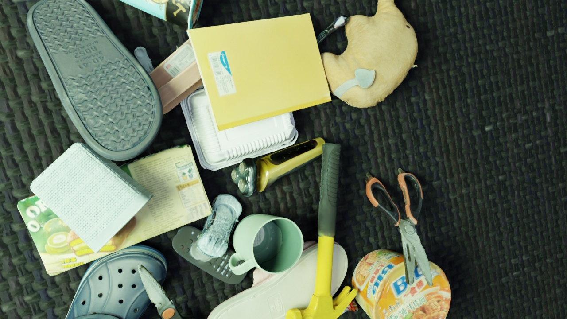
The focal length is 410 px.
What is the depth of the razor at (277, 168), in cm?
67.0
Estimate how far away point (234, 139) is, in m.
0.612
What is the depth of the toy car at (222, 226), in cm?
64.8
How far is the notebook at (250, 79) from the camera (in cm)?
60.7
